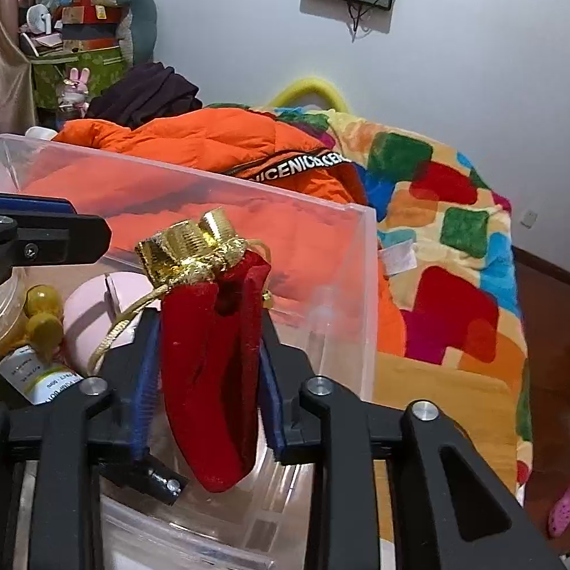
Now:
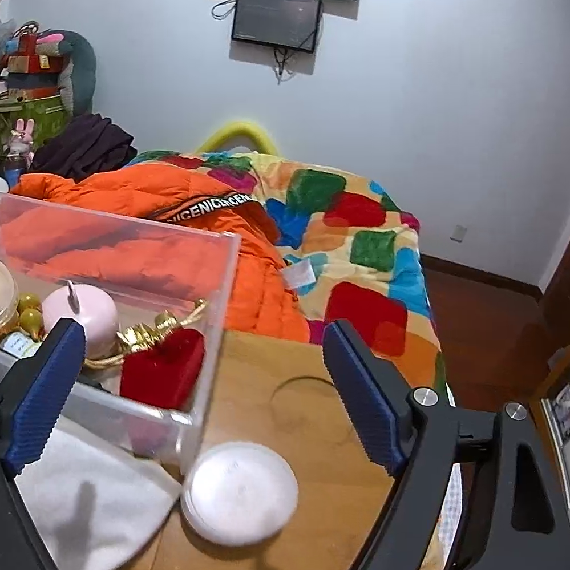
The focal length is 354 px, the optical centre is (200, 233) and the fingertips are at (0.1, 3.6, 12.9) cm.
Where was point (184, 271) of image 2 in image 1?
[273, 251]
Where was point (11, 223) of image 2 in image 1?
[48, 178]
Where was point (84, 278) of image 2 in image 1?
[135, 257]
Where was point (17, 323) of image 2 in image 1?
[23, 335]
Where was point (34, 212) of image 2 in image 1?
[78, 164]
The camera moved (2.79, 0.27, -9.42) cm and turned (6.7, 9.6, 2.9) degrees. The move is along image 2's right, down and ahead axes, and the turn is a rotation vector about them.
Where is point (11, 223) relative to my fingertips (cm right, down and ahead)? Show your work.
Match in image 1: (48, 178)
Lens distortion: too large to triangulate
Depth ≈ 30.7 cm
Right of the camera ≈ -18.3 cm
Down from the camera ≈ -0.9 cm
Offset = (right, down, depth) - fingertips = (-18.3, -0.9, 30.7) - (0.1, 3.6, 12.9) = (-18.4, -4.5, 17.8) cm
Between the fingers? no
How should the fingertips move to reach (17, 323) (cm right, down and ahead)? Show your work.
Match in image 1: (23, 335)
Lens distortion: noticeable, but triangulation still works here
With the camera's turn undone = (23, 335) rotated by (-6.7, -9.6, -2.9) degrees = (-62, 408)
Shift in y = 408 - 323 = 85 px
Pixels from centre = 408 - 233 = 175 px
Depth = (focal length × move down - pixels from centre × move ahead) / shift = (354 × 0.27 - 175 × (-9.42)) / 85 = (95.58 - (-1648.5)) / 85 = 1744.08 / 85 = 20.5 cm
Right of the camera ≈ -12.0 cm
Down from the camera ≈ 6.0 cm
Offset = (right, down, depth) - fingertips = (-12.0, 6.0, 20.5) - (0.1, 3.6, 12.9) = (-12.1, 2.4, 7.6) cm
Between the fingers? no
